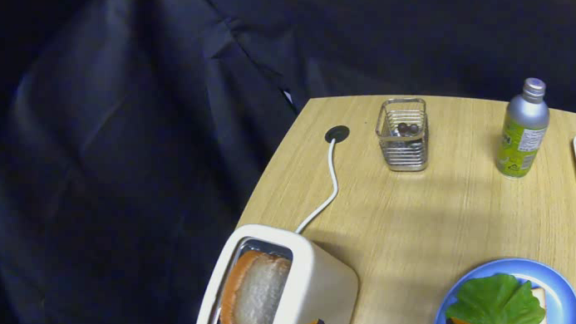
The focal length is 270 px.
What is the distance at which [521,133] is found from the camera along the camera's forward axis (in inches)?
10.12

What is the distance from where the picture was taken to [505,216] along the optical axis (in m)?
0.30

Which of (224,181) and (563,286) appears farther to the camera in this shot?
(224,181)

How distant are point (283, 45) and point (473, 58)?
0.56 metres

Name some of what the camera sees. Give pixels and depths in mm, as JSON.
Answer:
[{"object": "toaster", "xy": [311, 294], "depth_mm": 231}, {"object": "bread slice", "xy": [540, 321], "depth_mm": 157}, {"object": "wooden table", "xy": [427, 236], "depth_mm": 345}, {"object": "blue plate", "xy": [568, 303], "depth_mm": 148}, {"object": "leafy greens", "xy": [497, 307], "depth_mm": 202}]

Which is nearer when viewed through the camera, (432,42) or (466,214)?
(466,214)

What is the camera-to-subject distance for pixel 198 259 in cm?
77.6

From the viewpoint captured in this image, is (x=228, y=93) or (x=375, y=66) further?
(x=228, y=93)

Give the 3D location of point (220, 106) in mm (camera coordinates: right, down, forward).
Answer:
(-234, -213, 880)

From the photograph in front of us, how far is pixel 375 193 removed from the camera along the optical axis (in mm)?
447

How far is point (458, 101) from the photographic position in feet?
1.68

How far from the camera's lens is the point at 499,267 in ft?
0.78

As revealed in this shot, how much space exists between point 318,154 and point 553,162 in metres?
0.47

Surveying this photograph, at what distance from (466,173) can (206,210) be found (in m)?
0.75

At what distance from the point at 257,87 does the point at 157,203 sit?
0.52m

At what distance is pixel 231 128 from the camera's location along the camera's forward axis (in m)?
0.92

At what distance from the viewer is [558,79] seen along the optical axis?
350 millimetres

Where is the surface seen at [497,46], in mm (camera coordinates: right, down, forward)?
(399, -324, 413)
